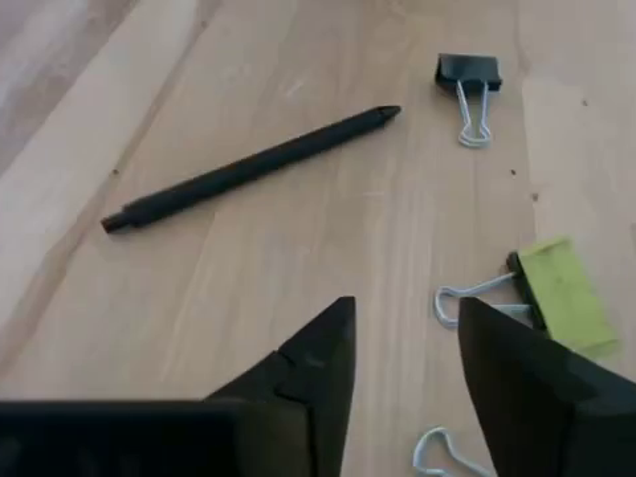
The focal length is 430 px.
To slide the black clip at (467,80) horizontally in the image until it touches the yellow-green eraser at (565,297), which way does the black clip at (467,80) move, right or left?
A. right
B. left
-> A.
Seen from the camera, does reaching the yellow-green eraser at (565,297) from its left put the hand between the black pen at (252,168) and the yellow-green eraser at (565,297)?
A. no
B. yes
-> B.
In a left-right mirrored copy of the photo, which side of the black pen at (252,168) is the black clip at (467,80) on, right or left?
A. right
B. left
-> B.
